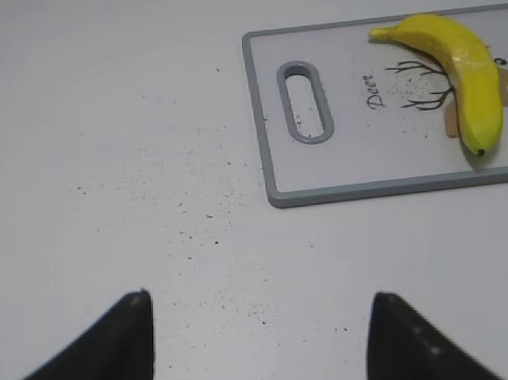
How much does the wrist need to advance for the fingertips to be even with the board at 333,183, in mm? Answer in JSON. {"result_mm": 293}
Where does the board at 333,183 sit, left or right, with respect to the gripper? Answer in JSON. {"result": "right"}
